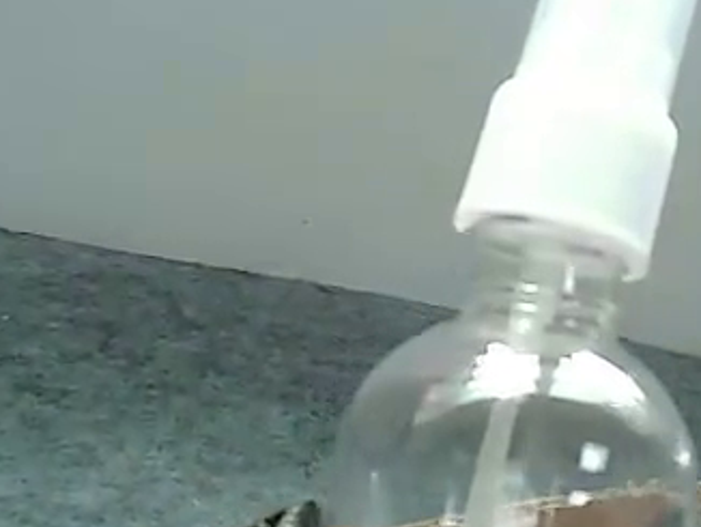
- pixel (209, 136) distance from lens (cm): 32.5
- far object pixel (26, 383) vs pixel (347, 340): pixel (347, 340)
- pixel (72, 76) distance from viewpoint (cm): 31.3
- measured depth of pixel (689, 190) (cm): 35.2
- pixel (379, 93) observed depth (cm): 32.5
- pixel (676, 375) ↔ pixel (379, 93) distance (cm): 14.7
- direct distance pixel (209, 136)–pixel (689, 190) (cm): 17.3
